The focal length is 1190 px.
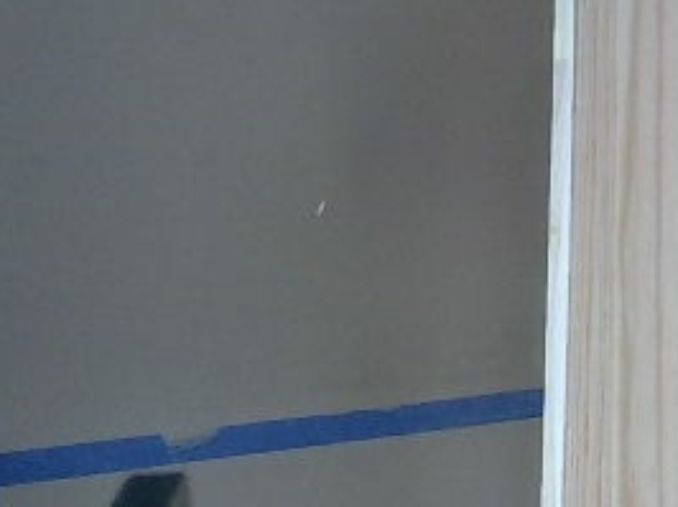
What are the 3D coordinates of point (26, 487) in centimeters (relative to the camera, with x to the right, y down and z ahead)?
(-9.1, 6.9, 36.3)

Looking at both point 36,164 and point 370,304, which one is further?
point 370,304

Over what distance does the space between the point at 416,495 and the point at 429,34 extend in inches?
5.85

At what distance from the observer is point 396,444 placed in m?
0.386

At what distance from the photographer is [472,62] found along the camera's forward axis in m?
0.379

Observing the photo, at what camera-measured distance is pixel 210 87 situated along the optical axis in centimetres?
36.3

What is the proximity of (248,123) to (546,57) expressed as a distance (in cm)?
10.0

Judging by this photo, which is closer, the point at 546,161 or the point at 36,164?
the point at 36,164

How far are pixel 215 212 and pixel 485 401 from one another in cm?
10.7

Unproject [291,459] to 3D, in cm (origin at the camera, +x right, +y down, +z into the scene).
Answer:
(-1.4, 6.5, 37.9)

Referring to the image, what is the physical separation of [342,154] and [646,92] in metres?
0.099

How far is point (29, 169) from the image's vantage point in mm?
354

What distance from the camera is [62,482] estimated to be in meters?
0.365

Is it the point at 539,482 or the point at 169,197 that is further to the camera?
the point at 539,482

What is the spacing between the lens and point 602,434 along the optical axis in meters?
0.354

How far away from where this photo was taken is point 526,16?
382mm

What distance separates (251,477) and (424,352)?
0.218 feet

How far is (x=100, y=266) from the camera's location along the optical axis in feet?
1.185

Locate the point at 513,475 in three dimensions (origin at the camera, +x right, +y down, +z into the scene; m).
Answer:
(0.058, 0.074, 0.395)

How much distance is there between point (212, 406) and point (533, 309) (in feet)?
0.355

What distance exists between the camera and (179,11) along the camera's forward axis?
35.9cm
